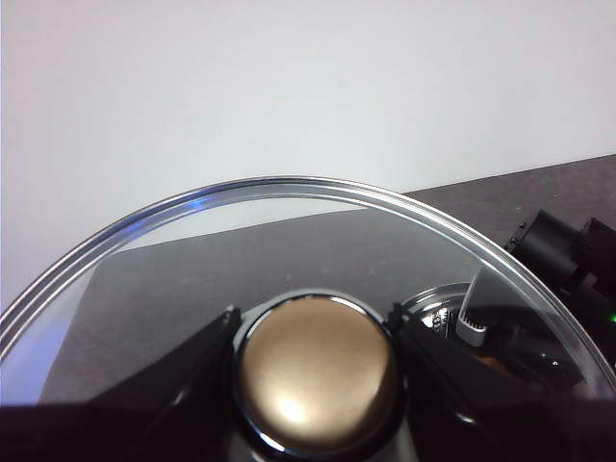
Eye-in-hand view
the depth at the lid @ (x=319, y=207) in m? Format: JSON
Answer:
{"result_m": 0.912}
What's the extra depth of pixel (x=252, y=105) beyond pixel (x=487, y=436) in m? Format: JSON
Answer:
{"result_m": 0.694}
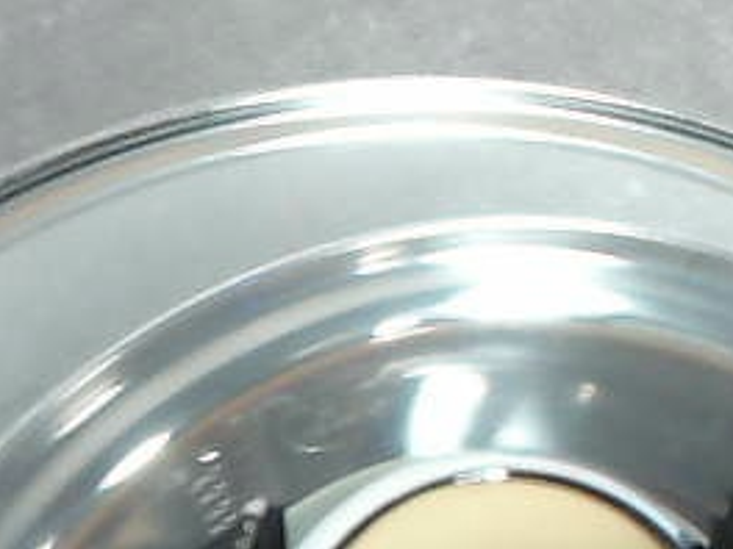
the depth at pixel (x=403, y=436) in m? Format: JSON
Answer:
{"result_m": 0.170}
What's the extra depth of pixel (x=93, y=40) beyond pixel (x=462, y=547) in m? Format: JSON
Answer:
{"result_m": 0.360}
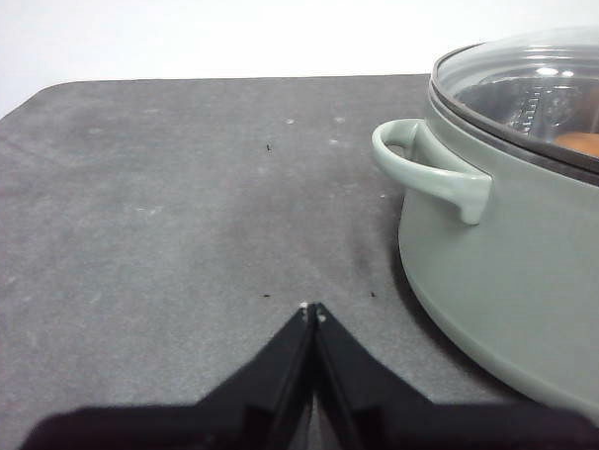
the depth at pixel (x=14, y=74) in m? Format: JSON
Answer:
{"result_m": 0.702}
